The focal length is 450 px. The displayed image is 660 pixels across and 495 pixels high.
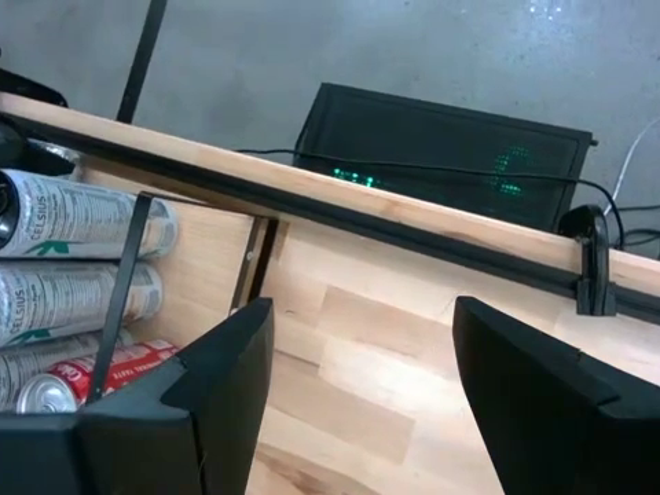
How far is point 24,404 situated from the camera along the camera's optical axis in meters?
0.31

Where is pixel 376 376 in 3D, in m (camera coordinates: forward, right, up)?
(0.401, 0.042, -0.116)

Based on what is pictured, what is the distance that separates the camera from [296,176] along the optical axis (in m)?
0.43

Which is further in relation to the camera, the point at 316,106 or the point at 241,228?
the point at 316,106

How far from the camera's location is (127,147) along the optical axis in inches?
19.15

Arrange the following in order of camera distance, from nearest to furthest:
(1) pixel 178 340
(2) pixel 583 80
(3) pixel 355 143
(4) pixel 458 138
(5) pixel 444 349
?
(5) pixel 444 349, (1) pixel 178 340, (4) pixel 458 138, (3) pixel 355 143, (2) pixel 583 80

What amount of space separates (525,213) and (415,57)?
73.4 cm

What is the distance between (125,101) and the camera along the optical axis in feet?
5.12

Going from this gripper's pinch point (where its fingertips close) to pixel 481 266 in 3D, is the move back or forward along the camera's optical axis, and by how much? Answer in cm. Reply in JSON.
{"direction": "forward", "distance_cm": 25.5}

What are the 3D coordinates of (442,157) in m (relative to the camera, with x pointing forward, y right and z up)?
(0.728, 0.183, 0.147)

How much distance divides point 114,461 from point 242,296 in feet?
1.23

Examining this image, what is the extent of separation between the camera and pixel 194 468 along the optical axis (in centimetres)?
5.9

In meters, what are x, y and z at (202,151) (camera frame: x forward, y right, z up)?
(0.470, -0.134, 0.101)

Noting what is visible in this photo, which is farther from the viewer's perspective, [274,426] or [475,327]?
[274,426]

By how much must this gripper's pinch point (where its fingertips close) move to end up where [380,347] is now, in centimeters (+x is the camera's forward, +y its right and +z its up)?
(29.2, 3.5, -7.1)

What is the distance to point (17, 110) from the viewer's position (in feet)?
1.82

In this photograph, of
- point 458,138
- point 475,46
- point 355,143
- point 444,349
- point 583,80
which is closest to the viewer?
point 444,349

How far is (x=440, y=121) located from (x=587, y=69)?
24.35 inches

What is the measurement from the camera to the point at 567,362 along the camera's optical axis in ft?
0.23

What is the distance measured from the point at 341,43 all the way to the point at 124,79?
0.80 m

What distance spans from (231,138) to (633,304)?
4.177 feet

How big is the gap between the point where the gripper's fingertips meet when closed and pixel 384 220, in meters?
0.29

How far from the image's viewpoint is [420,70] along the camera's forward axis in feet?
4.04

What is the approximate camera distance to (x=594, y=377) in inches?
2.59

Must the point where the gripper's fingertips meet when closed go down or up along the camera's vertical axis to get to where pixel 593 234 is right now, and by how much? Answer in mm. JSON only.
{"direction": "up", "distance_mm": 28}

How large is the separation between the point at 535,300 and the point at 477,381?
0.989ft

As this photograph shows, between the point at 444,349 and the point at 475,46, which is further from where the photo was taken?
the point at 475,46
